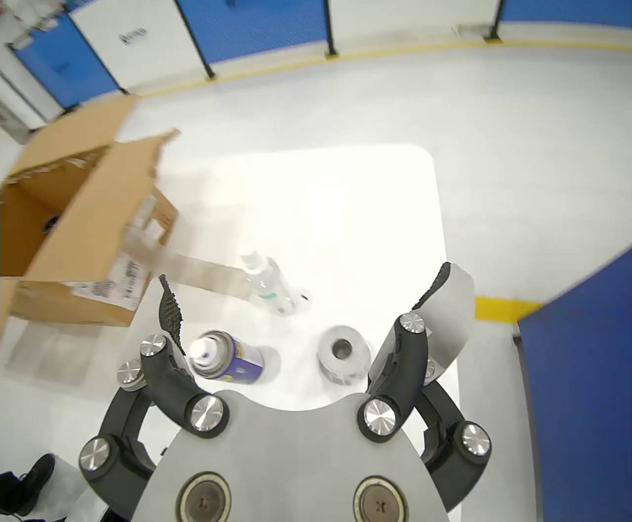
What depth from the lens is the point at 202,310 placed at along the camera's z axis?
34.9cm

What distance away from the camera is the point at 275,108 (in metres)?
1.986

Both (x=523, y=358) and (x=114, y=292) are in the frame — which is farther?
(x=523, y=358)

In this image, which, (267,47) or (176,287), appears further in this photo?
(267,47)

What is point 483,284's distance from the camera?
0.913 m

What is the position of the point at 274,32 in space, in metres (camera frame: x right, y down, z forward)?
(-0.341, -2.244, 2.248)

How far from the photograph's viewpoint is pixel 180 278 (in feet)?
1.278

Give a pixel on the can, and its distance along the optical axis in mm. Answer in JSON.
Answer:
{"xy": [228, 356], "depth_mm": 212}

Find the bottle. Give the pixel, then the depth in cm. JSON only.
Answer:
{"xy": [267, 285], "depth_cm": 24.2}

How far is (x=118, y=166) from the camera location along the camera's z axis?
307 mm

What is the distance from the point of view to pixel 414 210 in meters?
0.359

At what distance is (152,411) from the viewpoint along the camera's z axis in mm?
290

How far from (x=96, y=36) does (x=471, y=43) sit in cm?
405.7

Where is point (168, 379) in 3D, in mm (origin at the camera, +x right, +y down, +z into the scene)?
(-41, 36, 69)

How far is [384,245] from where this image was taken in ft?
1.111

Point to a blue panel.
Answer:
[578,376]

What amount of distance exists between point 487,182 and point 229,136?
1.820m

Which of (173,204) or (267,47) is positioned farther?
(267,47)

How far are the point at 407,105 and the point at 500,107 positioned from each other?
0.605m

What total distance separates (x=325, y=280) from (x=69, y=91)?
5034 mm

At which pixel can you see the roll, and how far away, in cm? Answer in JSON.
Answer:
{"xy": [343, 359], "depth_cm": 22.0}
